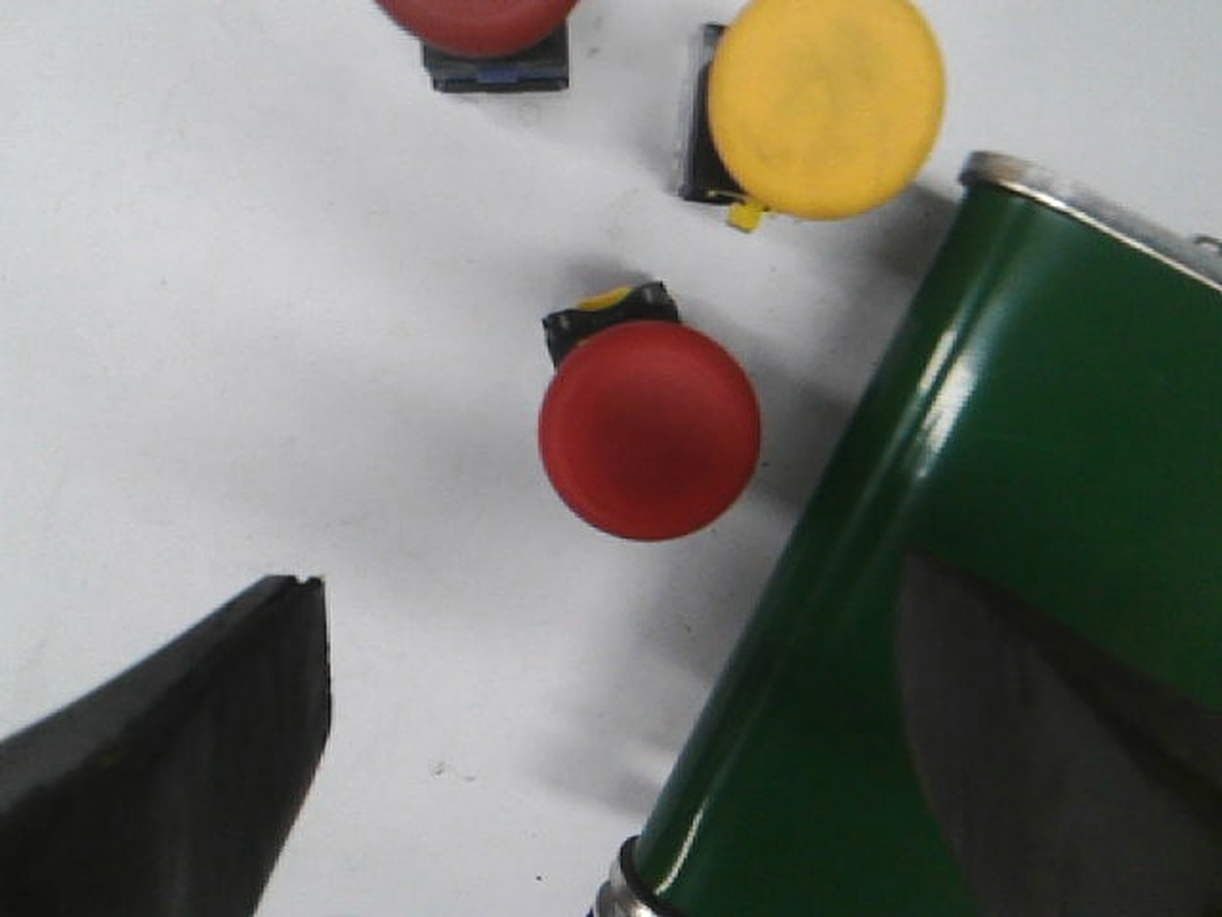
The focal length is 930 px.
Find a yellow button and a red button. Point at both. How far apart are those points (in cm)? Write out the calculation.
Yellow button: pixel (825, 86), depth ≈ 15.0 cm
Red button: pixel (652, 411), depth ≈ 16.0 cm
Gap in the image plane ≈ 5.8 cm
Depth gap = 16.0 - 15.0 = 1.0 cm
Straight-line distance = sqrt(gap in the image plane^2 + depth gap^2) = sqrt(5.8^2 + 1.0^2) = 5.9 cm
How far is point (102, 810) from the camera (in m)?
0.067
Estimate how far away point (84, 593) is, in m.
0.239
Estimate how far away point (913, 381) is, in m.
0.171
